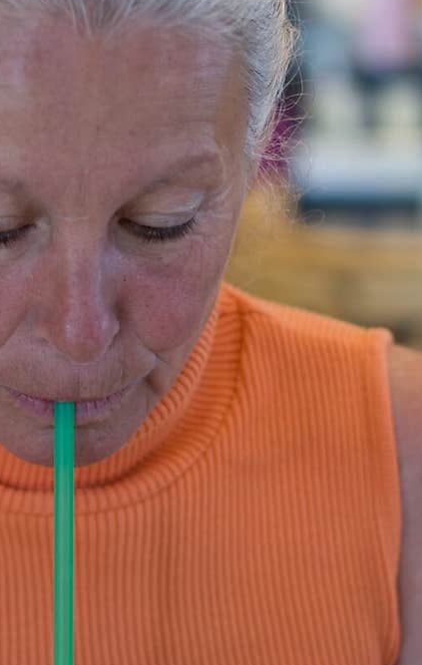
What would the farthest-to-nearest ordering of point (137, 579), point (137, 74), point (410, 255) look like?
point (410, 255) → point (137, 579) → point (137, 74)

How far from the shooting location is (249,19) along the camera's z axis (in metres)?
0.89

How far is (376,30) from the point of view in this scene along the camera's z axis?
246 inches

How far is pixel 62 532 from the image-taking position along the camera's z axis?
825 millimetres

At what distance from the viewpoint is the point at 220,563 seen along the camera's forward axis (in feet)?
3.51

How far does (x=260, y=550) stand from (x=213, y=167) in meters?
0.30

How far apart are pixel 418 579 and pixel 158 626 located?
0.54ft

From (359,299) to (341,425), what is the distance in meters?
3.42

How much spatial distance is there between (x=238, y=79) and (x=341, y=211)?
4.63 metres

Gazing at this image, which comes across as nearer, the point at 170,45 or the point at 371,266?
the point at 170,45

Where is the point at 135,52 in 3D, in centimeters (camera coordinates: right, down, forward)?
(-4, -13, 83)

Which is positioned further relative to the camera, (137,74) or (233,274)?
(233,274)

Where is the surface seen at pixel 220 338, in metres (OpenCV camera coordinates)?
(0.01, 0.00, 1.13)

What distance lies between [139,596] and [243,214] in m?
0.24

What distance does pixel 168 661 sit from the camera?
1049mm

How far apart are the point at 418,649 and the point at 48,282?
380 mm

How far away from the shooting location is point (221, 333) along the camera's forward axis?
1131 mm

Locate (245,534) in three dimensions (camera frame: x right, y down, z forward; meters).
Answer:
(0.02, 0.12, 1.08)

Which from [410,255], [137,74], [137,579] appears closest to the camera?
[137,74]

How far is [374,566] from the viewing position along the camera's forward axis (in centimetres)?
108

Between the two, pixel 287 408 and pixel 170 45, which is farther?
pixel 287 408

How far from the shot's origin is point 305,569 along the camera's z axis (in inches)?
42.4

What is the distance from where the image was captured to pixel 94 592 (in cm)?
105
